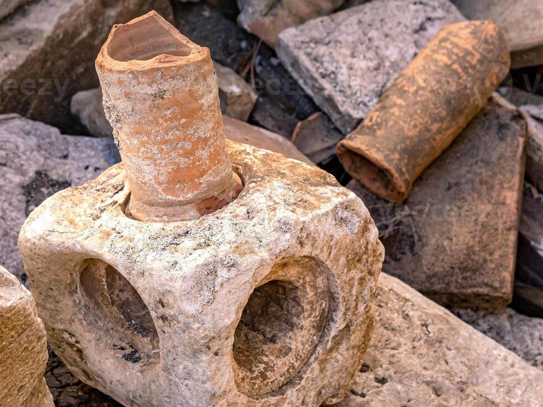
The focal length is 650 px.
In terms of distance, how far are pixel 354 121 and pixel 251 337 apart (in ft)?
5.85

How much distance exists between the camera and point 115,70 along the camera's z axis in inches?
61.9

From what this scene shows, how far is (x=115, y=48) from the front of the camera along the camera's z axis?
1.69 meters

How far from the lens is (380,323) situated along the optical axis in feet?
7.79

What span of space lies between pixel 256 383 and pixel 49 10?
7.54 ft

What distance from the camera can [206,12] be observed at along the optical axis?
4.05 metres

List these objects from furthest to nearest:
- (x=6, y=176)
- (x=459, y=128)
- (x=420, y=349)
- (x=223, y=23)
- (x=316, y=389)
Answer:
1. (x=223, y=23)
2. (x=459, y=128)
3. (x=6, y=176)
4. (x=420, y=349)
5. (x=316, y=389)

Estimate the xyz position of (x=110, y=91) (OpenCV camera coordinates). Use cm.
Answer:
(-40, -28, 162)

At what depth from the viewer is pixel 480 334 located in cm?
242

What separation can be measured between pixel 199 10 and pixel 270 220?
271 centimetres

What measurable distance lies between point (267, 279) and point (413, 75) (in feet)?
6.24

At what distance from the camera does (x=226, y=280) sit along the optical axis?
5.06ft

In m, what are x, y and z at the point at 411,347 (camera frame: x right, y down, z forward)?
(0.49, 0.51, 2.31)

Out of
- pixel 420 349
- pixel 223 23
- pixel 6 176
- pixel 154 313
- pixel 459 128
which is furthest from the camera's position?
pixel 223 23

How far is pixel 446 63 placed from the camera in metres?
3.27

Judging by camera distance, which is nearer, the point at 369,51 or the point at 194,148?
the point at 194,148

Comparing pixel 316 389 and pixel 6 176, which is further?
pixel 6 176

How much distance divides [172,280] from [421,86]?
6.86ft

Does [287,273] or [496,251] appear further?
[496,251]

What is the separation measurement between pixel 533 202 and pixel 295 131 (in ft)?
4.26

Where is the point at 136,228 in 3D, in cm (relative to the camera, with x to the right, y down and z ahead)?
(-35, 7, 169)

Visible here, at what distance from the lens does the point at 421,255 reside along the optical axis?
3103 millimetres

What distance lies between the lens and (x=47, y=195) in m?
2.76
